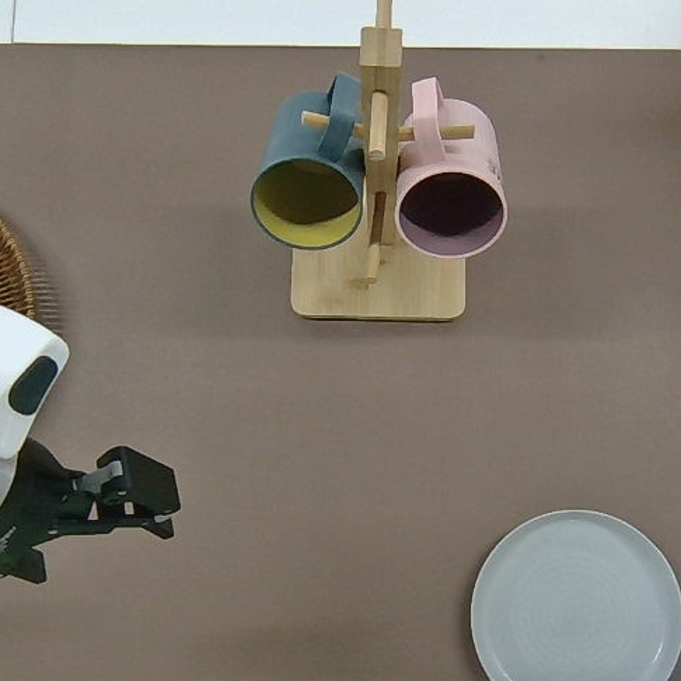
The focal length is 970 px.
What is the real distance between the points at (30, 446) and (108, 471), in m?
0.048
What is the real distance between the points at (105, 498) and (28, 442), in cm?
7.8
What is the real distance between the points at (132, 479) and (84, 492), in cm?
2.8
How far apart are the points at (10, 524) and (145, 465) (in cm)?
9.1
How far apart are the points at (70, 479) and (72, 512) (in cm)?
2.2
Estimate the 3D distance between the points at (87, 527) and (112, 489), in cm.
3.8
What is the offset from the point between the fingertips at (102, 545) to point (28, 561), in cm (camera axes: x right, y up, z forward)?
-4.5, -0.8, -1.1
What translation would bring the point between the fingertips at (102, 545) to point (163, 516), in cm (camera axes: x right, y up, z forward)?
4.8, 2.3, -3.2
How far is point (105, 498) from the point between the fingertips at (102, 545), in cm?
7.4
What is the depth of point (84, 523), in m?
0.566
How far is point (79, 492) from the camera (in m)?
0.548
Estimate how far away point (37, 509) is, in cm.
51.3
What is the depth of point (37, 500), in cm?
51.2
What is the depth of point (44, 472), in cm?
52.0
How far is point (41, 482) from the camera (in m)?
0.515
